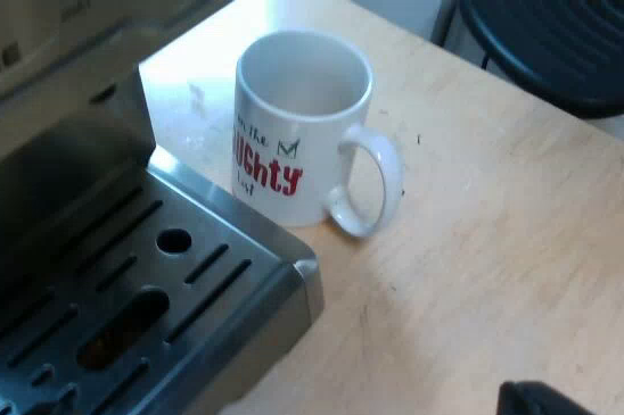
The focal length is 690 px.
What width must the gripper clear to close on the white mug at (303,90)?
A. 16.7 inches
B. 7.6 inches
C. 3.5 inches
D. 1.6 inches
C.
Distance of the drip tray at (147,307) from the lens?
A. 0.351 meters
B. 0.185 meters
A.
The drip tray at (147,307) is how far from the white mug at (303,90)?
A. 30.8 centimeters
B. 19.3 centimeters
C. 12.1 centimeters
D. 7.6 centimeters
B.
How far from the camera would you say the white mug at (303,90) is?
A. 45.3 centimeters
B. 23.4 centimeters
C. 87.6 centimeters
A.
